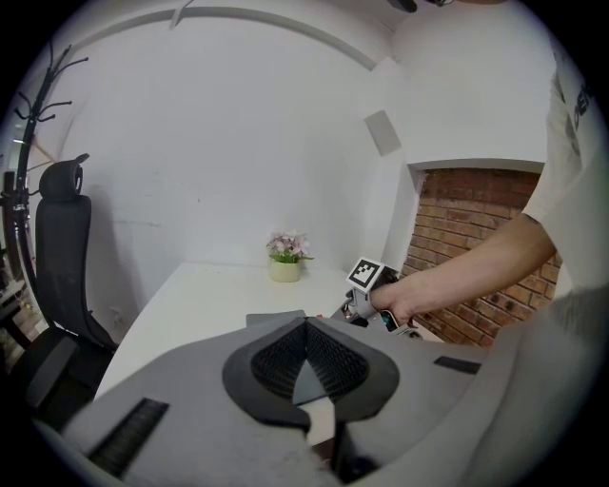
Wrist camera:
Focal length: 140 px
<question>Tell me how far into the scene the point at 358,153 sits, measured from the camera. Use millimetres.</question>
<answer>Approx. 699 mm</answer>
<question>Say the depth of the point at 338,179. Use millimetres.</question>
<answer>Approx. 692 mm</answer>
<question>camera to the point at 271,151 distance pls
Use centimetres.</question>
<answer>Approx. 54.6 cm</answer>
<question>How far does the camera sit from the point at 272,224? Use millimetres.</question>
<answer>Approx. 627 mm</answer>
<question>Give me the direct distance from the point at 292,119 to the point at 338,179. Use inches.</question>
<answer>Approx. 14.3 in</answer>
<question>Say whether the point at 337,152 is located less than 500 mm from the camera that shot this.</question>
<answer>No</answer>
